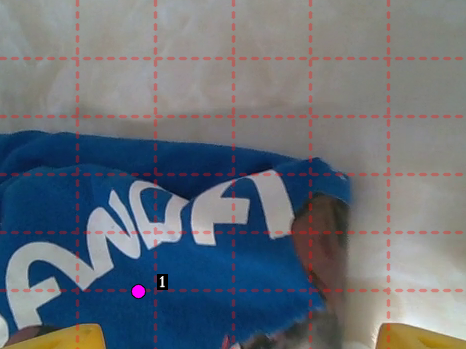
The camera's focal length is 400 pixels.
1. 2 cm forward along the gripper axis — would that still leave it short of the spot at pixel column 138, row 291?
yes
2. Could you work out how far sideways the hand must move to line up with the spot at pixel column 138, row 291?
3.3 cm left
